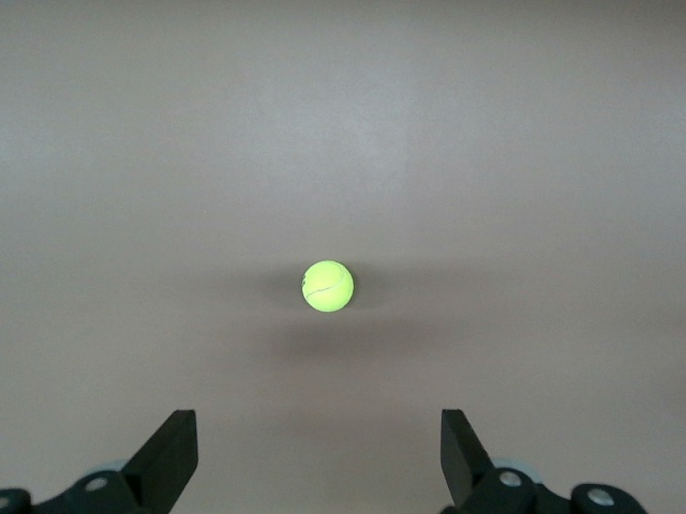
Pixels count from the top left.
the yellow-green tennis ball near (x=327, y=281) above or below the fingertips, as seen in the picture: above
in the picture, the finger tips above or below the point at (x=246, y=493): above
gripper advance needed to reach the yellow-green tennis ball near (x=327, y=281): 34 centimeters
